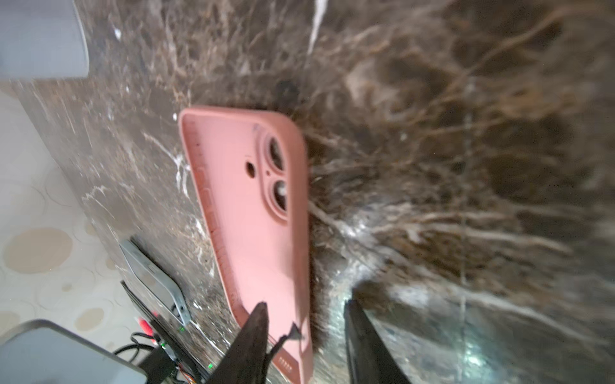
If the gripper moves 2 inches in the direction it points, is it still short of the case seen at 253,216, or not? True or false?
false
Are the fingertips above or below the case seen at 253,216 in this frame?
below
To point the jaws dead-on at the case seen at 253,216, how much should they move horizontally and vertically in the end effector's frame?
1.0 inches to the left and 1.1 inches up
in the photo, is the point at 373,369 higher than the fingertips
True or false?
false
